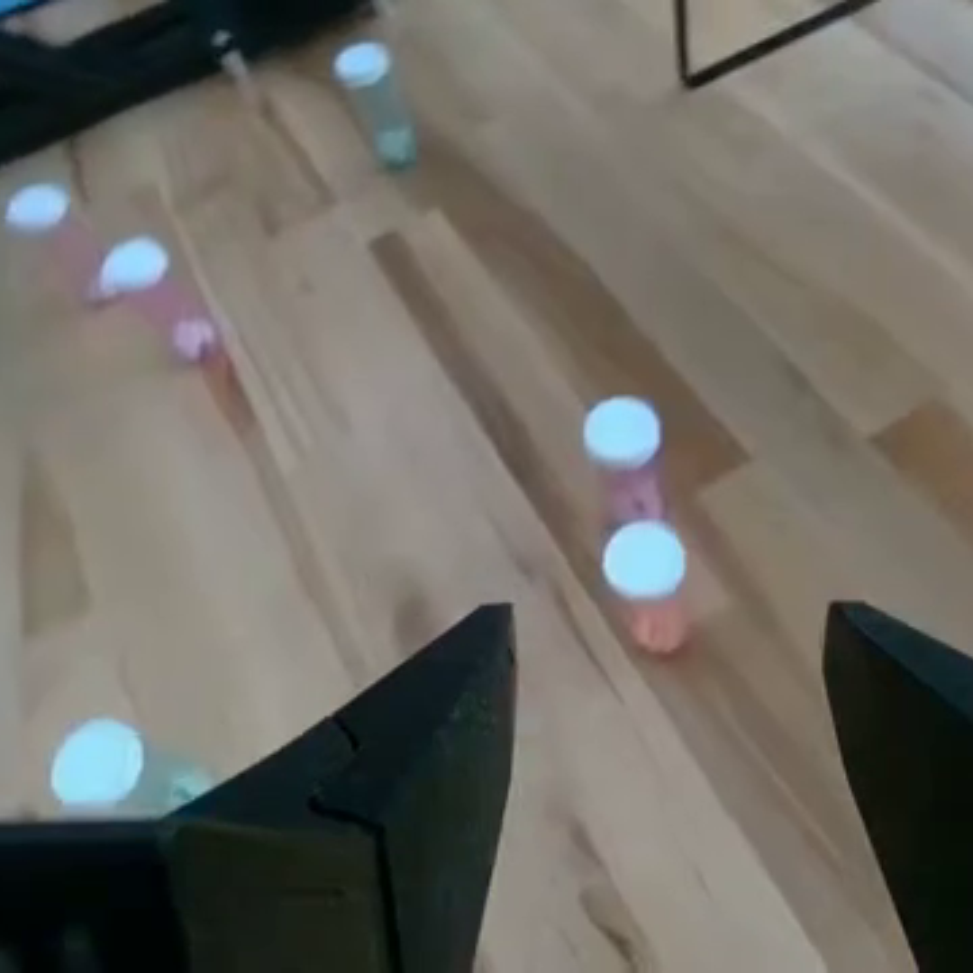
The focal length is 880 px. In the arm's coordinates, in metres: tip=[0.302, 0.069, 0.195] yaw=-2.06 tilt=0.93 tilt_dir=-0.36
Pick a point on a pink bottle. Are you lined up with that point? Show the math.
Pink bottle: at (647, 552)
Spot straight below the gripper: (746, 883)
Error right in the picture ≈ -0.022 m
Error up in the picture ≈ 0.090 m
Picture right, in the arm's axes = (cos(yaw), sin(yaw)) = (cos(-2.06), sin(-2.06)) = (-0.470, -0.883)
Picture up, in the arm's axes = (-sin(yaw), cos(yaw)) = (0.883, -0.470)
Move = error right × picture right + error up × picture up = -0.022 × (-0.470, -0.883) + 0.090 × (0.883, -0.470) = (0.090, -0.023) m
Target = tip + move = (0.302, 0.069) + (0.090, -0.023) = (0.392, 0.046) m
Length of the move = √(0.090² + (-0.023)²) = 0.093 m
Lined up (within 0.02 m)? 0.093 ≥ 0.02, so no
